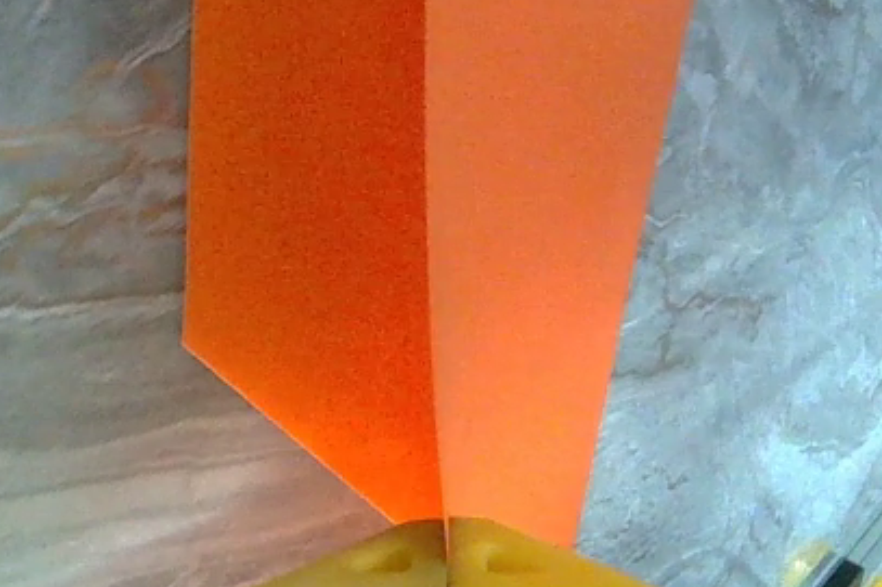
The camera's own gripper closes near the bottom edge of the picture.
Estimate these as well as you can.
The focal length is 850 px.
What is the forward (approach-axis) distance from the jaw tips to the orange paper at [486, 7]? Roughly 0.032 meters.
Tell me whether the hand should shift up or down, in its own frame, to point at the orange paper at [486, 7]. Up.
